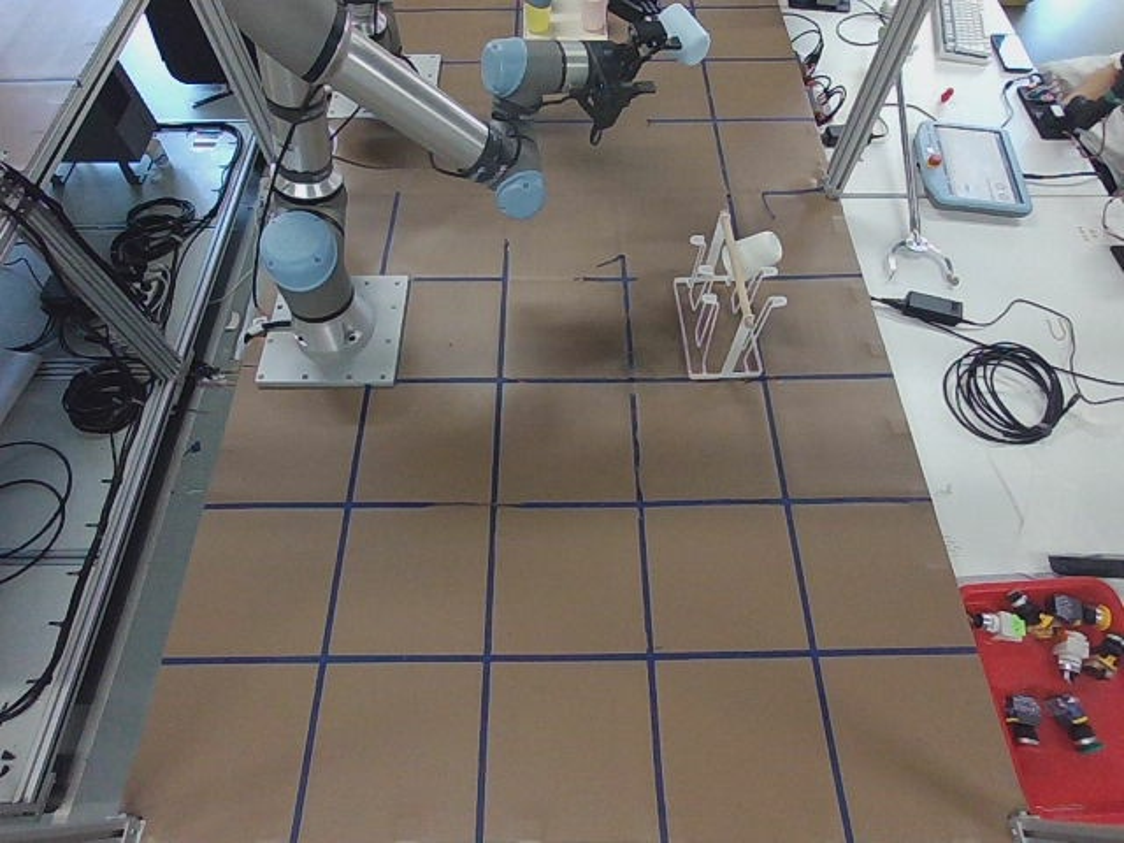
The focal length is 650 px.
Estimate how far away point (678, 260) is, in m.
1.312
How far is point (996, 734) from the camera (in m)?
0.886
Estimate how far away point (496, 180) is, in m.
0.944
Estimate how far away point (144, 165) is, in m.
2.393
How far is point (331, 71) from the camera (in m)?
0.771
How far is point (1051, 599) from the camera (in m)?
1.022
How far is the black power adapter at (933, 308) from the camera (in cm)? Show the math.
Endpoints: (904, 301), (962, 315)
True size ~ 11.6 cm
Apparent size = sqrt((962 - 904)**2 + (315 - 301)**2) = 60 px
Depth = focal length * true size / apparent size = 650 * 11.6 / 60 = 125.7 cm
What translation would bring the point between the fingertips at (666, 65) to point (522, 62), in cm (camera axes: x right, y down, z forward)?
-23.3, 7.6, -15.3
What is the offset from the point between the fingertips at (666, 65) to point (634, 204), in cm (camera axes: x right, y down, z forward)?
-1.8, 13.4, 31.0
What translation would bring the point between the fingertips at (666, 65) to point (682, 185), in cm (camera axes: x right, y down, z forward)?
9.0, 8.2, 34.0
